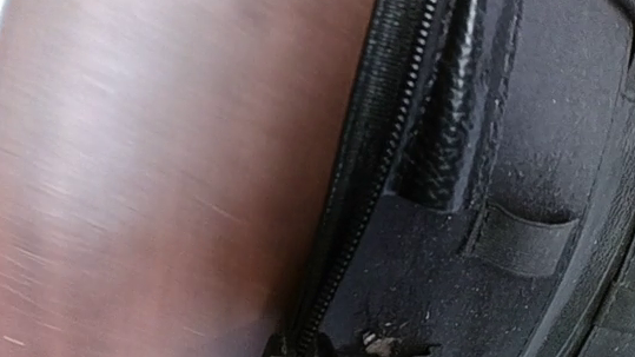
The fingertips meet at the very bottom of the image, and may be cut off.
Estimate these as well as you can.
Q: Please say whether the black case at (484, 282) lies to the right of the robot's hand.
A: Yes
